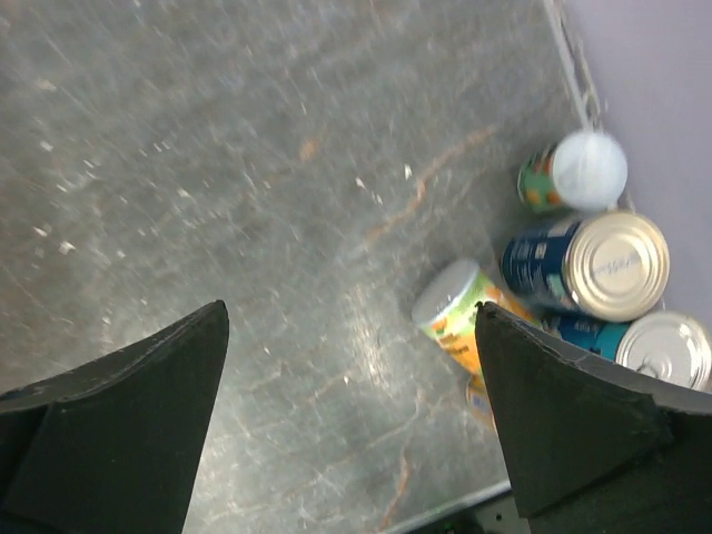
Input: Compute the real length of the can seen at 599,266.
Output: 0.129 m
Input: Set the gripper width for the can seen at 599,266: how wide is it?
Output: 0.074 m
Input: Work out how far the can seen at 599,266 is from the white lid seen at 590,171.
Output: 0.092 m
